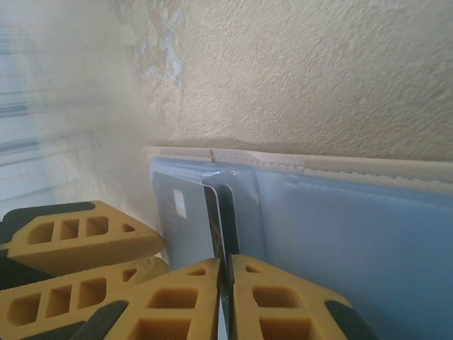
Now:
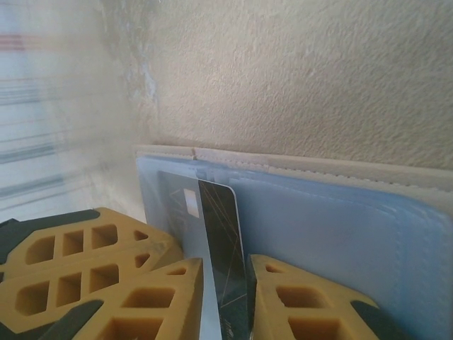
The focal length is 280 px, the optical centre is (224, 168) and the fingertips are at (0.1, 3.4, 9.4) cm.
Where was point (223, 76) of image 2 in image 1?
[290, 74]
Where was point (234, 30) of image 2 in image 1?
[322, 18]
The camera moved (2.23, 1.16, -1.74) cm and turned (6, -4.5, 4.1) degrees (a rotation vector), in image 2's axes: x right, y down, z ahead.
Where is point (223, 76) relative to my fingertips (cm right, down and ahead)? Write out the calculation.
Same point in image 1: (290, 74)
Lens distortion: small
With the camera's turn undone = (290, 74) rotated by (-6, 4.5, -4.1) degrees = (305, 99)
Shift in x = 305 - 223 = 82 px
Pixels from centre = 305 - 224 = 81 px
Depth = (focal length * move right - pixels from centre * move ahead) / shift = (280 * 2.23 - 81 * (-1.74)) / 82 = (624.4 - (-140.94)) / 82 = 765.34 / 82 = 9.3 cm
Right of the camera = (x - centre x) * depth / focal length = (223 - 224) * 9.3 / 280 = 0.0 cm
Down from the camera = (y - centre y) * depth / focal length = (76 - 168) * 9.3 / 280 = -3.1 cm
From the fingertips = (right, down, depth) - fingertips = (0.0, -3.1, 9.3) - (0.1, 3.4, 9.4) = (-0.1, -6.5, -0.1) cm
Is that point where the fingertips would close? no
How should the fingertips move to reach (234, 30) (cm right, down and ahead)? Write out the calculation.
Same point in image 1: (322, 18)
Lens distortion: small
With the camera's turn undone = (322, 18) rotated by (-6, 4.5, -4.1) degrees = (332, 43)
Shift in x = 332 - 234 = 98 px
Pixels from centre = 332 - 224 = 108 px
Depth = (focal length * move right - pixels from centre * move ahead) / shift = (280 * 2.23 - 108 * (-1.74)) / 98 = (624.4 - (-187.92)) / 98 = 812.32 / 98 = 8.3 cm
Right of the camera = (x - centre x) * depth / focal length = (234 - 224) * 8.3 / 280 = 0.3 cm
Down from the camera = (y - centre y) * depth / focal length = (30 - 168) * 8.3 / 280 = -4.1 cm
From the fingertips = (right, down, depth) - fingertips = (0.3, -4.1, 8.3) - (0.1, 3.4, 9.4) = (0.2, -7.5, -1.1) cm
Is that point where the fingertips would close? no
